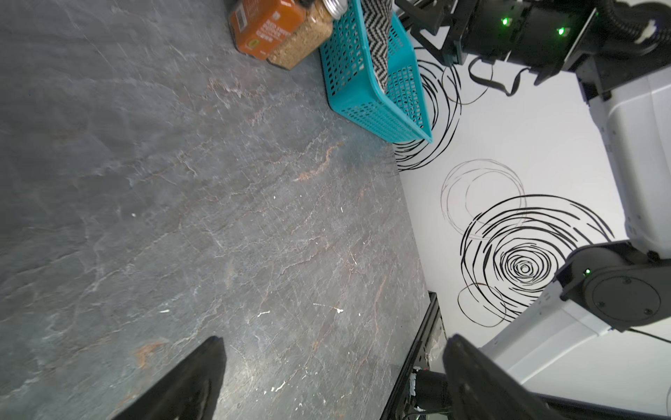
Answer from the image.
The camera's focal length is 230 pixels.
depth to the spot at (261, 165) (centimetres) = 27.6
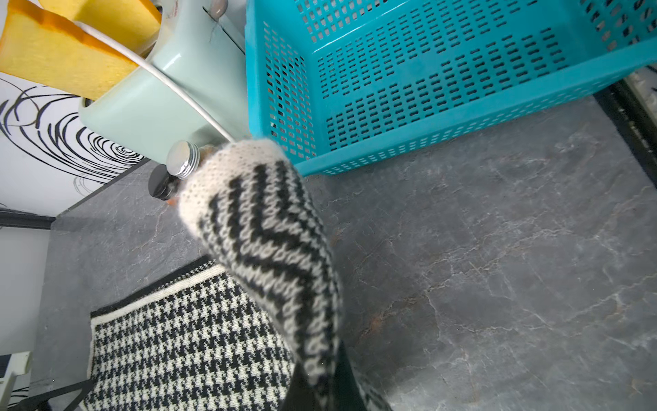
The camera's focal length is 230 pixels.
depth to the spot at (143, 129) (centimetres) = 30.1
